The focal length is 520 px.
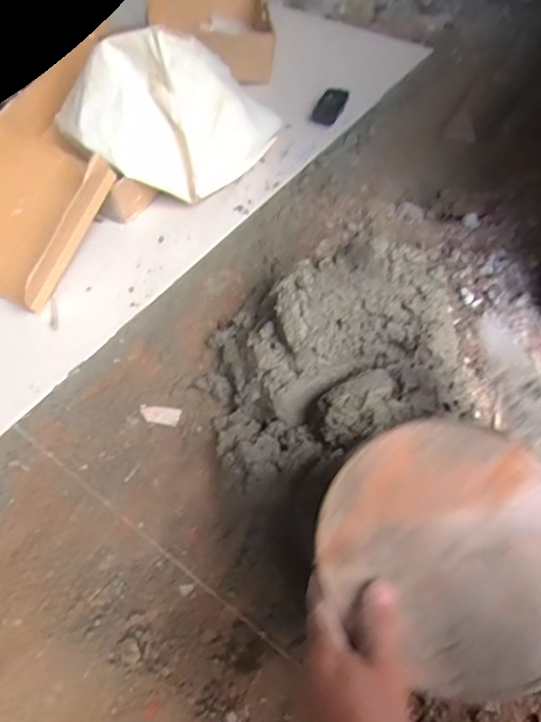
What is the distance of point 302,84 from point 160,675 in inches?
42.42

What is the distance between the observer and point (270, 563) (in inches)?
22.50

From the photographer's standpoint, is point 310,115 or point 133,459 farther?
point 310,115

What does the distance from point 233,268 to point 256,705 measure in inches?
24.20

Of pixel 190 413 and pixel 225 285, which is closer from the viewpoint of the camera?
pixel 190 413

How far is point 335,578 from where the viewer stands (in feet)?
1.270

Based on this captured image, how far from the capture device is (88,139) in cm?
81.7

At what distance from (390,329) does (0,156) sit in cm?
65.6

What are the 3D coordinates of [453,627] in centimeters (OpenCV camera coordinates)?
(12.5, 18.1, 35.4)

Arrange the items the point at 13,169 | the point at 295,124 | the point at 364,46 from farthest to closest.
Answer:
the point at 364,46 → the point at 295,124 → the point at 13,169

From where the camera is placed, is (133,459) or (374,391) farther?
(133,459)

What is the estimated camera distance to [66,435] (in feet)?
2.306

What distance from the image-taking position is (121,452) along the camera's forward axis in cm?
69.7

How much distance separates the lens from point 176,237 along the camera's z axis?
0.867m

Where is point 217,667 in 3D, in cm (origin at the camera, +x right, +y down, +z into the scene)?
(-5.7, 32.9, 55.9)

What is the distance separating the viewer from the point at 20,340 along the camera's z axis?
29.72 inches

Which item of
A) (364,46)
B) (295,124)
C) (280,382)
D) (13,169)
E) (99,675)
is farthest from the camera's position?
(364,46)

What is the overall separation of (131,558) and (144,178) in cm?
58.1

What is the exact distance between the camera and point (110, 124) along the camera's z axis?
0.814 meters

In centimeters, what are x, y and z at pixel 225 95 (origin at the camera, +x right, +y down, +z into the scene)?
(-7.8, -45.7, 89.7)

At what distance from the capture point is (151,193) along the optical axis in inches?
34.21

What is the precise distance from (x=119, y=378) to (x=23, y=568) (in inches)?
10.63

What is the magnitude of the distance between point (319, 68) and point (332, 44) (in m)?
0.112
